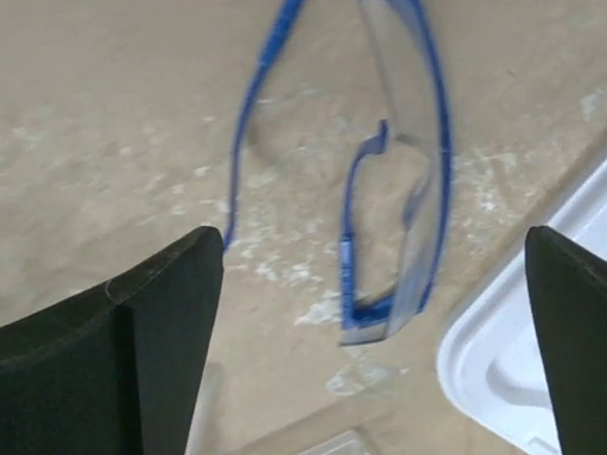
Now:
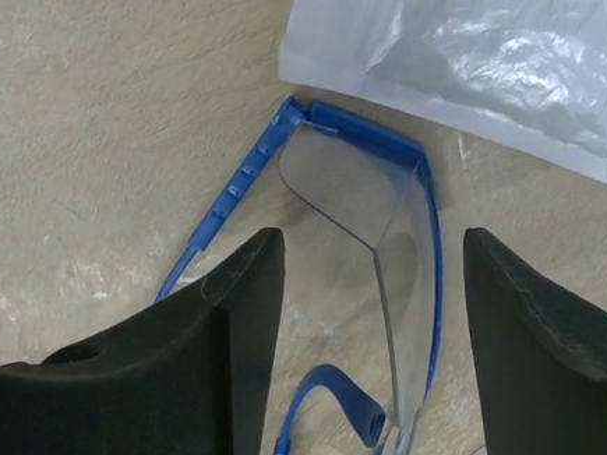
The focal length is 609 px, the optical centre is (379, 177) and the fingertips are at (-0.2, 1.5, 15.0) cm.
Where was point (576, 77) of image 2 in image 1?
out of view
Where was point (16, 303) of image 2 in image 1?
[156, 129]
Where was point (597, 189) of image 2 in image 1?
out of view
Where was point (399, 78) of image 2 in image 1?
out of view
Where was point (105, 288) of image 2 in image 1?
[210, 112]
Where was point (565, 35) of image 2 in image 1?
out of view
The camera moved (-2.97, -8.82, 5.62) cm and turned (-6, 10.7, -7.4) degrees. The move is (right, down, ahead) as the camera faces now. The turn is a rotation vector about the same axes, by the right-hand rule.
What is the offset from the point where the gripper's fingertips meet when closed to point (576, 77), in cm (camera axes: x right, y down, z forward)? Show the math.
Same point in image 1: out of view, so can't triangulate
Estimated depth ~ 15.0 cm
Right of the camera = (x - centre x) * depth / focal length = (576 - 379) * 15.0 / 609 = 4.9 cm
Down from the camera = (y - centre y) * depth / focal length = (77 - 177) * 15.0 / 609 = -2.5 cm
From the fingertips = (right, down, depth) - fingertips = (4.9, -2.5, 15.0) - (-0.2, 1.5, 15.0) = (5.1, -4.0, 0.0) cm
Would closing now pinch that exact spot? no
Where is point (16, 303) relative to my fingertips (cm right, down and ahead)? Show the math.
Same point in image 1: (156, 129)
Lens distortion: small
With the camera's turn undone = (156, 129) rotated by (6, -10.7, 7.4) degrees = (24, 17)
Disparity in y = 17 - 303 = -286 px
Pixels from centre = 17 - 177 = -160 px
Depth = (focal length * move down - pixels from centre * move ahead) / disparity = (609 * (-8.82) - (-160) * 5.62) / (-286) = (-5371.38 - (-899.2)) / (-286) = -4472.18 / (-286) = 15.6 cm
Right of the camera = (x - centre x) * depth / focal length = (16 - 379) * 15.6 / 609 = -9.3 cm
Down from the camera = (y - centre y) * depth / focal length = (303 - 177) * 15.6 / 609 = 3.2 cm
From the fingertips = (right, down, depth) - fingertips = (-9.3, 3.2, 15.6) - (-0.2, 1.5, 15.0) = (-9.1, 1.7, 0.6) cm
Would closing now pinch that exact spot? no
